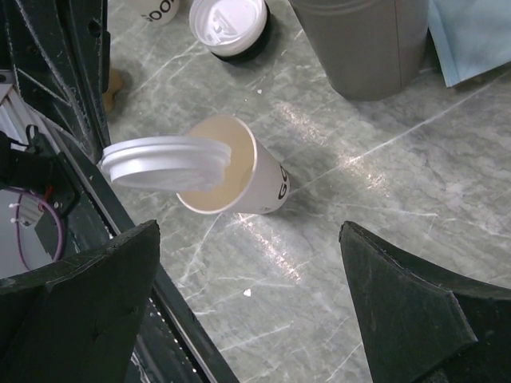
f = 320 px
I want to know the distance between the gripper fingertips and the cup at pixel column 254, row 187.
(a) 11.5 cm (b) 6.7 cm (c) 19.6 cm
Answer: (a)
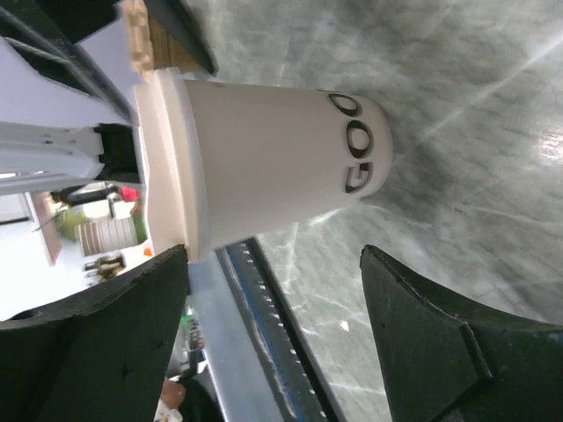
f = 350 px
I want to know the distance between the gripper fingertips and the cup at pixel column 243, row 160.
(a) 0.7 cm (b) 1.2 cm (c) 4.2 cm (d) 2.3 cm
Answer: (c)
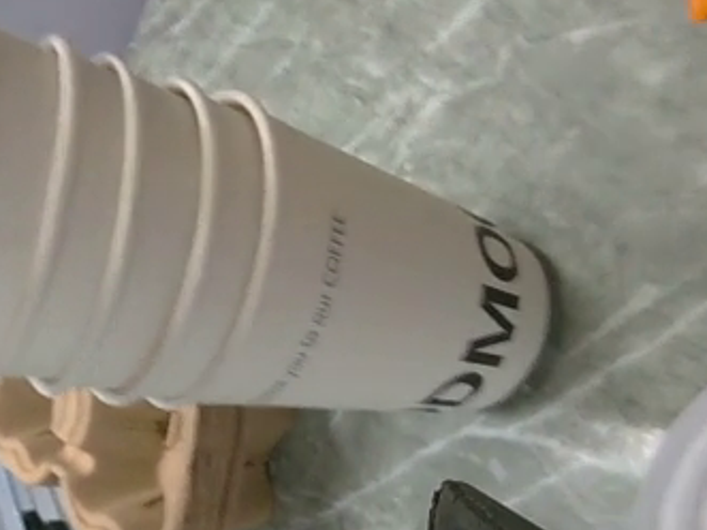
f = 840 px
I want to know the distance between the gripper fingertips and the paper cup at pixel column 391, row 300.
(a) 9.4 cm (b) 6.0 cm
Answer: (a)
